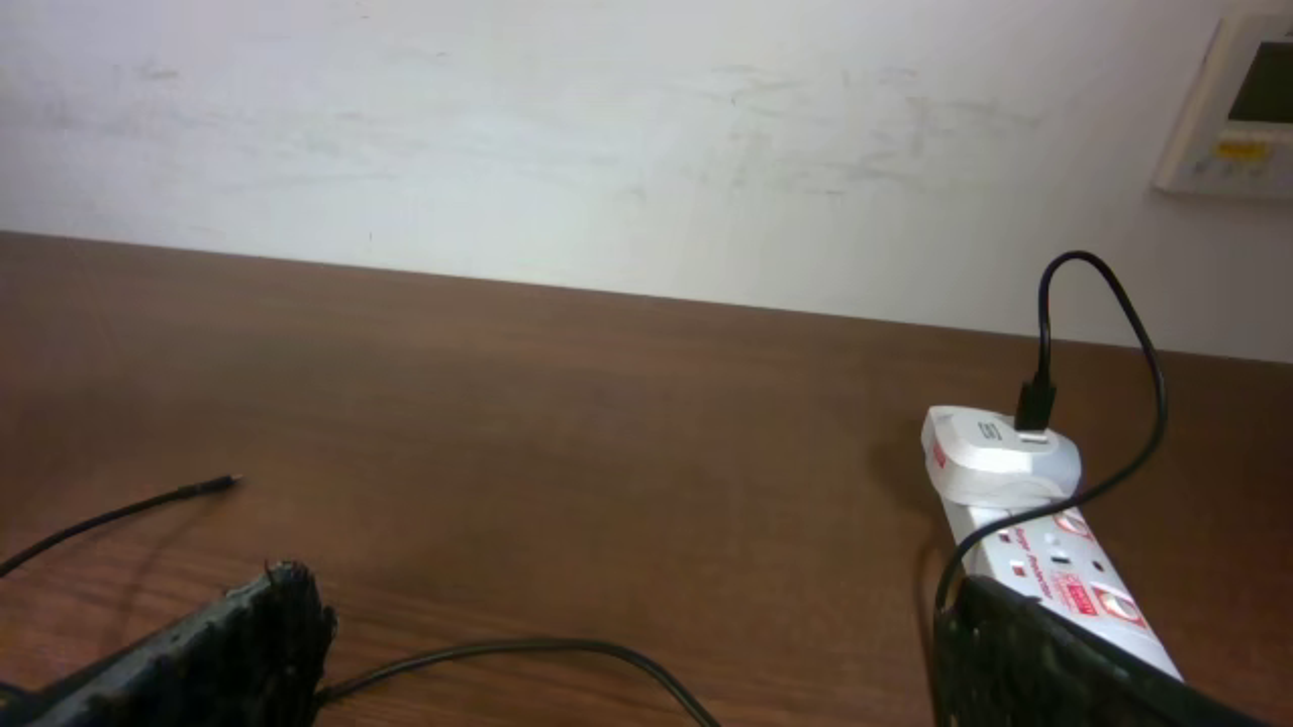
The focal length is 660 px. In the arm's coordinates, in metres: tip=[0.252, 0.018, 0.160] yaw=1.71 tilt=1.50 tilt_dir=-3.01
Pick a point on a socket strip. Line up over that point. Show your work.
Socket strip: at (1051, 556)
Where the gripper would land: below the image
Offset right in the image ≈ 0.202 m
Offset up in the image ≈ 0.164 m
Image right, in the arm's axes = (cos(yaw), sin(yaw)) = (cos(1.71), sin(1.71)) = (-0.139, 0.990)
Image up, in the arm's axes = (-sin(yaw), cos(yaw)) = (-0.990, -0.139)
Move = offset right * image right + offset up * image up = 0.202 * (-0.139, 0.990) + 0.164 * (-0.990, -0.139) = (-0.190, 0.177) m
Goal = tip + move = (0.252, 0.018) + (-0.190, 0.177) = (0.062, 0.195) m
Distance to move = sqrt((-0.190)^2 + 0.177^2) = 0.260 m
Lined up before the move (within 0.02 m)? 0.260 >= 0.02, so no
